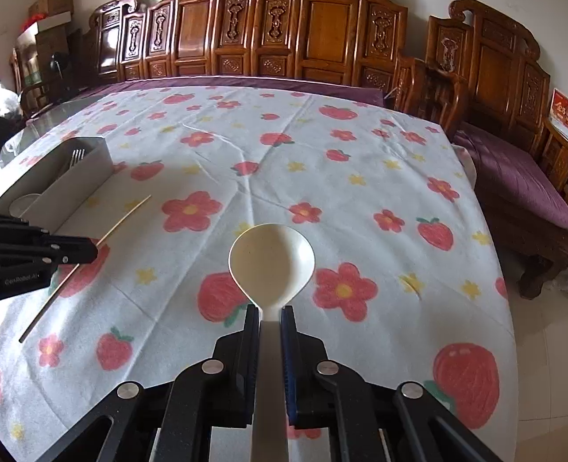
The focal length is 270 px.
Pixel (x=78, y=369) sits 0.15 meters from the camera.
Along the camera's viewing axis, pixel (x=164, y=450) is 0.04 meters out.
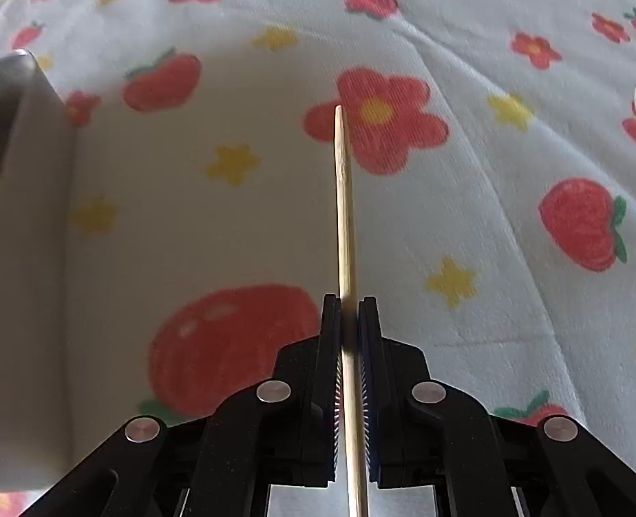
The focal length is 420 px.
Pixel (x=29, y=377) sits 0.13 meters from the camera.
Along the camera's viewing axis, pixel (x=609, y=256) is 0.17 meters out.
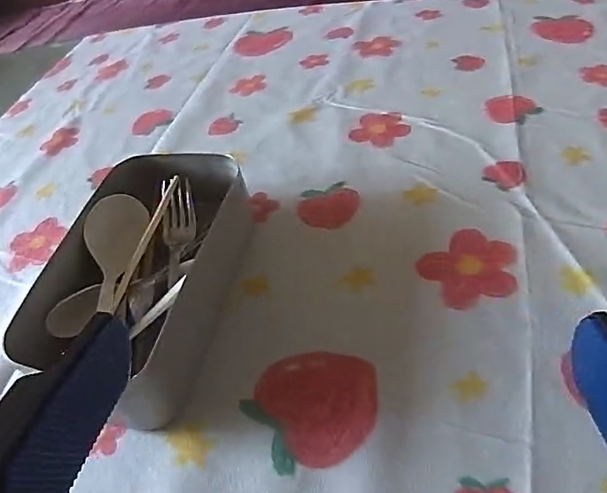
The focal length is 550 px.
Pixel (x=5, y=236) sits 0.50 meters from the camera.
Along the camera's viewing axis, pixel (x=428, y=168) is 0.44 meters out.
